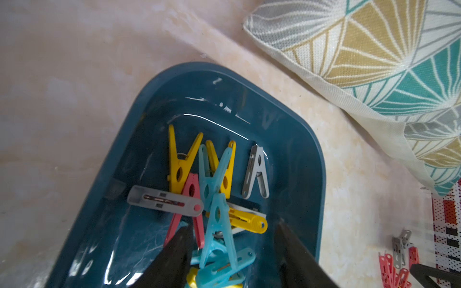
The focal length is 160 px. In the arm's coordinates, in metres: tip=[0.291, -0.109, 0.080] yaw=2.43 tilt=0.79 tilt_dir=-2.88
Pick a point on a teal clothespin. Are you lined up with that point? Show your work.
Teal clothespin: at (220, 217)
Where the gripper would land if lowered vertically: (205, 215)
Gap right in the image: about 0.012 m
Gap up in the image: about -0.002 m
Image right, in the arm's axes = (cos(yaw), sin(yaw)) = (cos(2.43), sin(2.43)) = (-0.757, 0.653)
Image up, in the arm's axes = (-sin(yaw), cos(yaw)) = (-0.653, -0.757)
Move = gap right * image right + gap up * image up = 0.012 * (-0.757, 0.653) + (-0.002) * (-0.653, -0.757) = (-0.008, 0.009) m
Target = tip + move = (0.291, -0.109) + (-0.008, 0.009) = (0.283, -0.100) m
Distance to move = sqrt((-0.008)^2 + 0.009^2) = 0.012 m
Lined up (within 0.02 m)? 0.012 < 0.02, so yes
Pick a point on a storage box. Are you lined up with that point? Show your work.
Storage box: at (189, 74)
Where the gripper would land if lowered vertically: (205, 215)
Gap right in the image: about -0.027 m
Gap up in the image: about 0.089 m
Image right, in the arm's axes = (cos(yaw), sin(yaw)) = (cos(2.43), sin(2.43)) = (-0.757, 0.653)
Image up, in the arm's axes = (-sin(yaw), cos(yaw)) = (-0.653, -0.757)
Move = gap right * image right + gap up * image up = -0.027 * (-0.757, 0.653) + 0.089 * (-0.653, -0.757) = (-0.038, -0.085) m
Target = tip + move = (0.291, -0.109) + (-0.038, -0.085) = (0.253, -0.194) m
Distance to move = sqrt((-0.038)^2 + (-0.085)^2) = 0.093 m
Lined up (within 0.02 m)? 0.093 >= 0.02, so no
